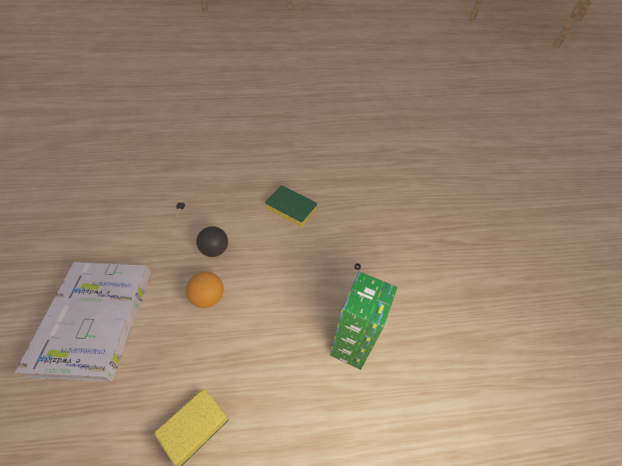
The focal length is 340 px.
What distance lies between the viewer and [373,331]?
48.9 centimetres

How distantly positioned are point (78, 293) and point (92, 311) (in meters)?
0.05

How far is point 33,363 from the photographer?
583 millimetres

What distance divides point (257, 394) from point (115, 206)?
0.57 metres

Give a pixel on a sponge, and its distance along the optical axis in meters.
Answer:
(291, 206), 0.828 meters

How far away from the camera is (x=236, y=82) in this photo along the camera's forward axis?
3.928ft

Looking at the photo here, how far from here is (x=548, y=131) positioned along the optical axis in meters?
1.10

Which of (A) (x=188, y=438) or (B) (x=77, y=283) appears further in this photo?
(B) (x=77, y=283)

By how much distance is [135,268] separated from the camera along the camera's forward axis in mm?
701

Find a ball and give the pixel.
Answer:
(212, 241)

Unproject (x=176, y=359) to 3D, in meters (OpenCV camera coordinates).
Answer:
(-0.244, 0.230, 0.624)

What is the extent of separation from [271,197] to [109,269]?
379 millimetres

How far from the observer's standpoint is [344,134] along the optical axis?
1044 millimetres

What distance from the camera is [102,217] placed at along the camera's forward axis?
2.669 ft

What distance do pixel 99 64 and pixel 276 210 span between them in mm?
956

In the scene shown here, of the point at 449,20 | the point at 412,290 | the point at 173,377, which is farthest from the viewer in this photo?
the point at 449,20

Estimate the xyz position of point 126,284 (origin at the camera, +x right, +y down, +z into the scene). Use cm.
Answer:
(-36.3, 10.2, 67.8)

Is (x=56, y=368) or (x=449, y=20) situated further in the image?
(x=449, y=20)

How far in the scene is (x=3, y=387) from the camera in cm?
58.4

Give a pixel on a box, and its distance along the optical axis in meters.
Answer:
(362,319), 0.477 meters
